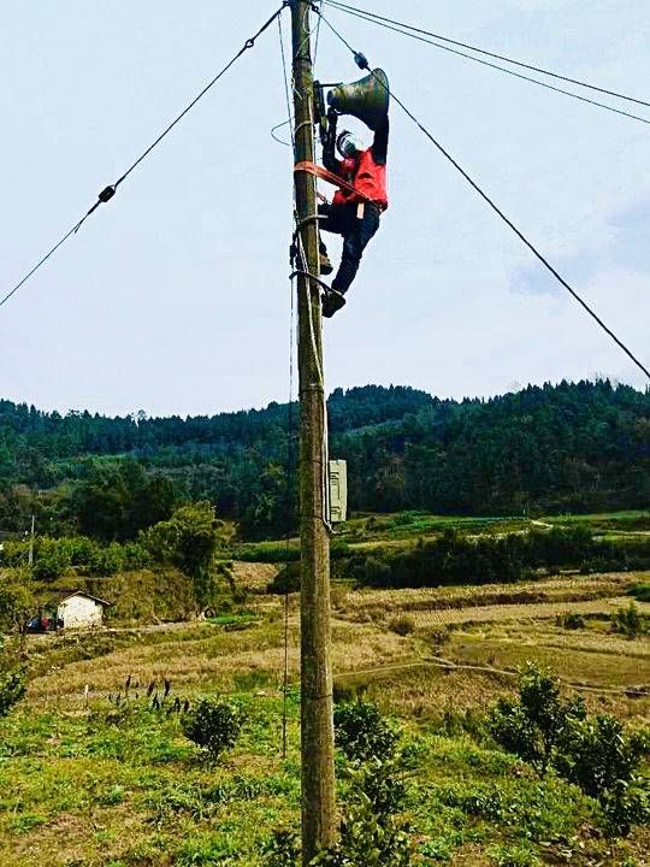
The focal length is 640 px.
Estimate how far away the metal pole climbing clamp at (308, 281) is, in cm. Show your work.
Edges: (291, 271), (328, 293)
True span: about 29.7 cm
Apparent span = sqrt((328 - 291)^2 + (293 - 271)^2) = 43 px
Depth = focal length * true span / apparent span = 640 * 29.7 / 43 = 442.0 cm
